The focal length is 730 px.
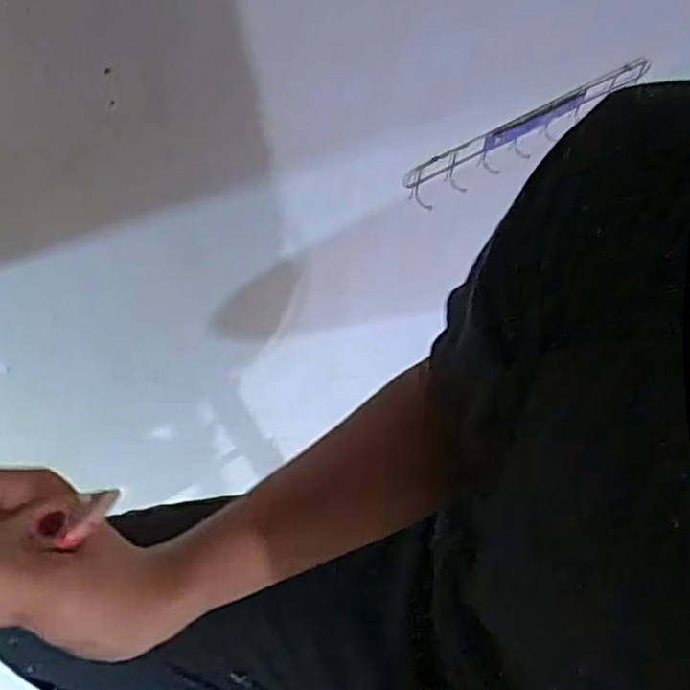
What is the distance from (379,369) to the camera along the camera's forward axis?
128.3 centimetres

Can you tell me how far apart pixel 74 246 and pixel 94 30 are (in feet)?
0.734

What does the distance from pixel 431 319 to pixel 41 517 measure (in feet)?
3.230

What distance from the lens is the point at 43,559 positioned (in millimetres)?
300

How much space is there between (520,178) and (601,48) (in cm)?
20.4

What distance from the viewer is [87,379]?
0.889m

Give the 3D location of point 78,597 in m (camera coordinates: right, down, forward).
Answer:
(-0.111, 0.105, 0.304)

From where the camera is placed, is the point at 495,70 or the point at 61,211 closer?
the point at 61,211

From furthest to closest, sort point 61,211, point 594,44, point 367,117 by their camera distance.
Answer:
point 594,44, point 367,117, point 61,211

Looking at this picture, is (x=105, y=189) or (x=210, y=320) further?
(x=210, y=320)

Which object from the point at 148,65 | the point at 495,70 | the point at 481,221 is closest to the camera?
the point at 148,65

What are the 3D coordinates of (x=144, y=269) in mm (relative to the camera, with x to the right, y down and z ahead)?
(-221, -83, 801)

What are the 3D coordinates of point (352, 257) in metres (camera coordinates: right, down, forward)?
(0.010, -0.125, 1.038)

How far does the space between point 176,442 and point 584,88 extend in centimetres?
81.6

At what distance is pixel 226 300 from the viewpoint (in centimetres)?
94.2

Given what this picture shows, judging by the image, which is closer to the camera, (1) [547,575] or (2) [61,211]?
(1) [547,575]

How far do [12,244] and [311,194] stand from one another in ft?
1.164

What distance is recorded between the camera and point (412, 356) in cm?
128.0

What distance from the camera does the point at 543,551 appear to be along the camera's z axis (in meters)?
0.440

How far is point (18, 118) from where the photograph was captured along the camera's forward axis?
23.14 inches

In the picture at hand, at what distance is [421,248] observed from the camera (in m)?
1.097

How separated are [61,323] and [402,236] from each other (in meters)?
0.491

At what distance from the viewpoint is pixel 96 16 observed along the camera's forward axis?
52.9 cm
